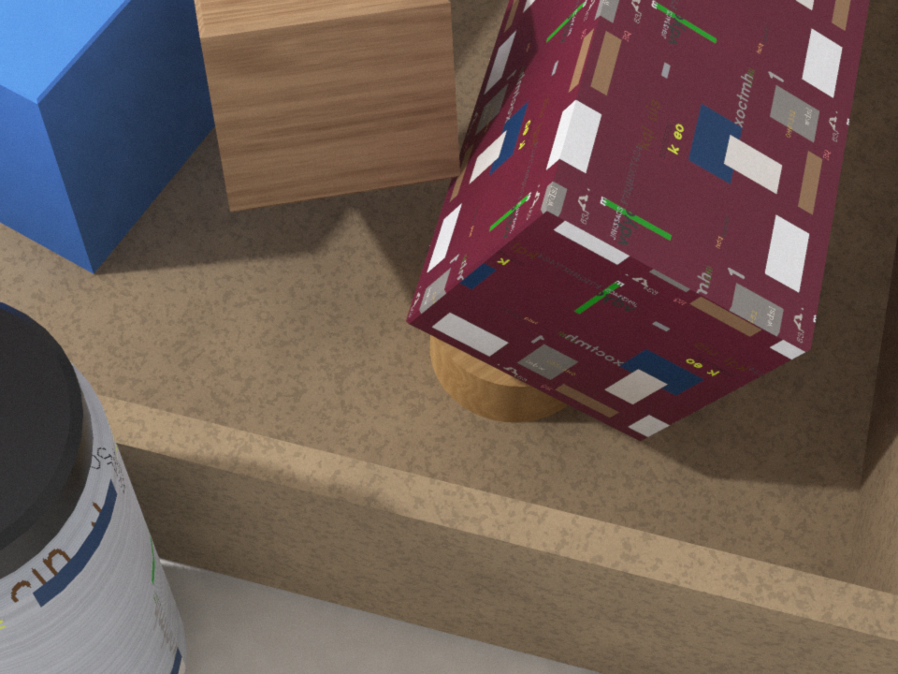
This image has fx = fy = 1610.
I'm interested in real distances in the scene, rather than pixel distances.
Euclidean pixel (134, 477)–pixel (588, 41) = 6.0 inches
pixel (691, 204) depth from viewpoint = 14.9 inches
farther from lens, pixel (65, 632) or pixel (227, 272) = Pixel (227, 272)
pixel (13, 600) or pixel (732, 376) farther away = Pixel (732, 376)
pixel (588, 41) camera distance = 15.1 inches
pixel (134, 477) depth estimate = 15.5 inches
